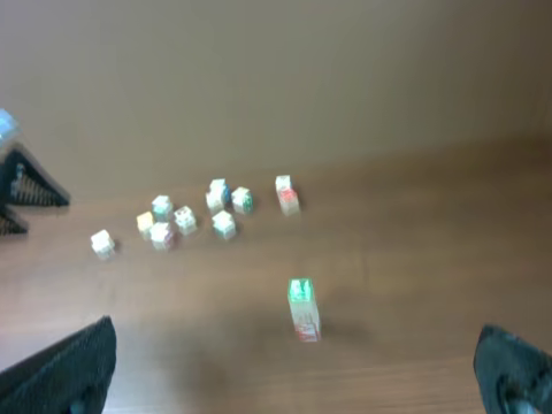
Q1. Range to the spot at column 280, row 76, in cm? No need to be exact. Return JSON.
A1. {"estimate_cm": 75}

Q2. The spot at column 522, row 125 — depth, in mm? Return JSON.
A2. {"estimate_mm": 805}

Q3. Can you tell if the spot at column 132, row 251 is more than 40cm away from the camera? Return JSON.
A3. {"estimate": true}

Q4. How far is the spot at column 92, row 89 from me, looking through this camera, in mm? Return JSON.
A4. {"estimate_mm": 777}

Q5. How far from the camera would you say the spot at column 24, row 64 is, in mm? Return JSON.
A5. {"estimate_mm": 748}

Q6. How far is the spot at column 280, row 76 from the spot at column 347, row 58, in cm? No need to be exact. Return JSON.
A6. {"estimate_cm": 14}

